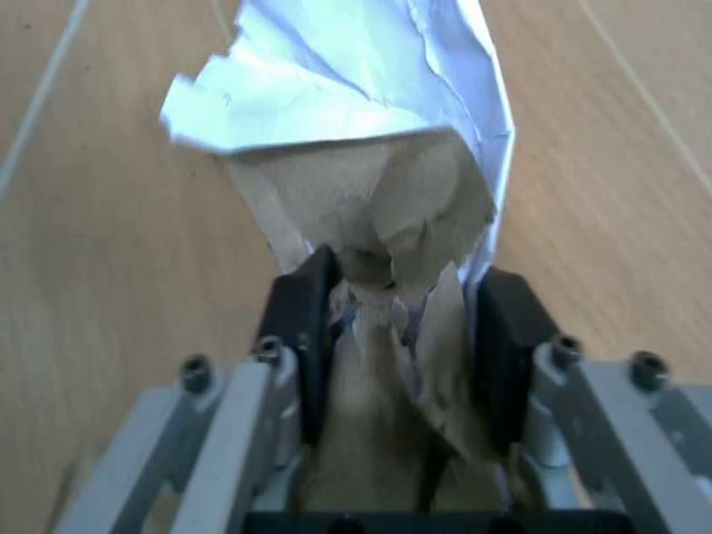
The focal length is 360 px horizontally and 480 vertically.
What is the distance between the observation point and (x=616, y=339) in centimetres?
12.4

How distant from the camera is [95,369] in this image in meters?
0.130

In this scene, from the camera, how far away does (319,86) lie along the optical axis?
13.0 centimetres

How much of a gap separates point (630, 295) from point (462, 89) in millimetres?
82

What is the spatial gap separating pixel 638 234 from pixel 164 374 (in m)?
0.178

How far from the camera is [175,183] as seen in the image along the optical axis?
142mm

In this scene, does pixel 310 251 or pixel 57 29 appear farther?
pixel 57 29

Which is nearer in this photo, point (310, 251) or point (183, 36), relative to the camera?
point (310, 251)

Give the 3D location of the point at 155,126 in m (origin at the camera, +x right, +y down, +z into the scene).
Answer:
(-0.083, -0.046, 0.148)

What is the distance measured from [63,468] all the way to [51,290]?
50mm

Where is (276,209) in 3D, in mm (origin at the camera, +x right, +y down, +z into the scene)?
(-27, -16, 125)

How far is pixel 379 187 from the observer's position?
0.120 metres

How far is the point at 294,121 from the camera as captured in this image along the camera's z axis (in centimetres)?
12.8

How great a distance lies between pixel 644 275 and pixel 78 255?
0.702 feet

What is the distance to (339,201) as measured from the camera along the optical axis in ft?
0.399

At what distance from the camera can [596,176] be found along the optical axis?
13.6 centimetres

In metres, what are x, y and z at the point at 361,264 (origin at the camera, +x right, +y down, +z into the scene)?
(0.002, -0.002, 0.119)

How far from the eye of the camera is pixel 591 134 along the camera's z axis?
139 millimetres

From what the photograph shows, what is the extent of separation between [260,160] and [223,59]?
0.150ft

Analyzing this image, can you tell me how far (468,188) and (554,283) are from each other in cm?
4.4

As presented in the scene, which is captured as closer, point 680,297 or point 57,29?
point 680,297
